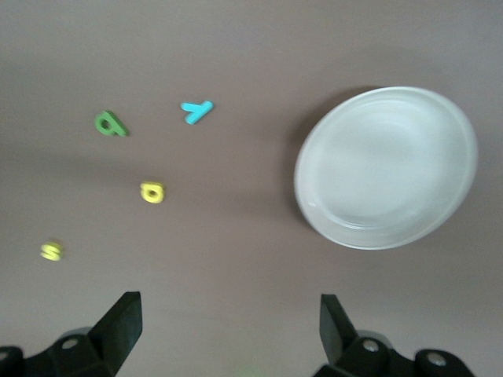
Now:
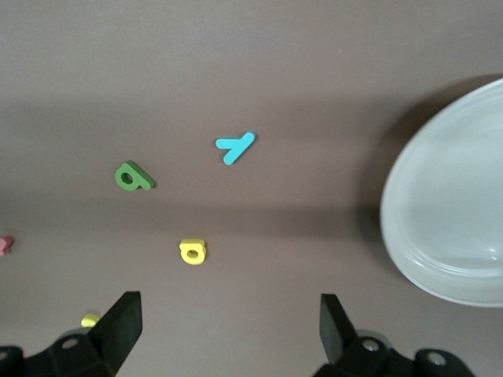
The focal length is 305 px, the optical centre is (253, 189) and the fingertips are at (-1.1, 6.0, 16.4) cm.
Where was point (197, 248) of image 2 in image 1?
[156, 189]
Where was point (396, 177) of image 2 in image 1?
[308, 150]
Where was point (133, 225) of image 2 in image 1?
[104, 165]
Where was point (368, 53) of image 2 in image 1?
[298, 56]
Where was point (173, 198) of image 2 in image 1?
[141, 146]
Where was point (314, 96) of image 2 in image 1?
[259, 81]
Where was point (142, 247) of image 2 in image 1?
[110, 185]
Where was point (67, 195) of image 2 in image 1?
[50, 133]
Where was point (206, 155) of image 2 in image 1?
[172, 114]
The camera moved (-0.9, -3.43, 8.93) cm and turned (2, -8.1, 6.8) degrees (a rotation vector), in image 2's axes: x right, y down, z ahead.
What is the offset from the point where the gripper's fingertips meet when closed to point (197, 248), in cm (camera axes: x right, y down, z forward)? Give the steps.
In image 1: (156, 189)
Lens distortion: small
With the camera's turn undone = (156, 189) rotated by (-2, 8.1, -6.8) degrees = (203, 208)
Shift in y = 208 − 248 = -40 px
Pixels from centre = 208 − 189 = 19 px
Depth = (focal length × move down − pixels from centre × move ahead) ÷ shift = (305 × (-3.43) − 19 × 8.93) ÷ (-40) = (-1046.15 − 169.67) ÷ (-40) = -1215.82 ÷ (-40) = 30.4 cm
Right of the camera = (x − centre x) × depth ÷ focal length = (197 − 253) × 30.4 ÷ 305 = -5.6 cm
Down from the camera = (y − centre y) × depth ÷ focal length = (248 − 189) × 30.4 ÷ 305 = 5.9 cm
Offset = (right, down, depth) − fingertips = (-5.6, 5.9, 30.4) − (-1.1, 6.0, 16.4) = (-4.5, -0.1, 14.0) cm
Between the fingers? no
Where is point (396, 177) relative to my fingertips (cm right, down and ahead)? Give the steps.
In image 1: (308, 150)
Lens distortion: small
With the camera's turn undone = (308, 150) rotated by (-2, 8.1, -6.8) degrees = (349, 151)
Shift in x = 349 − 396 = -47 px
Pixels from centre = 349 − 253 = 96 px
Depth = (focal length × move right − pixels from centre × move ahead) ÷ shift = (305 × (-0.9) − 96 × 8.93) ÷ (-47) = (-274.5 − 857.28) ÷ (-47) = -1131.78 ÷ (-47) = 24.1 cm
Right of the camera = (x − centre x) × depth ÷ focal length = (396 − 253) × 24.1 ÷ 305 = 11.3 cm
Down from the camera = (y − centre y) × depth ÷ focal length = (177 − 189) × 24.1 ÷ 305 = -0.9 cm
Offset = (right, down, depth) − fingertips = (11.3, -0.9, 24.1) − (-1.1, 6.0, 16.4) = (12.4, -6.9, 7.7) cm
Between the fingers? no
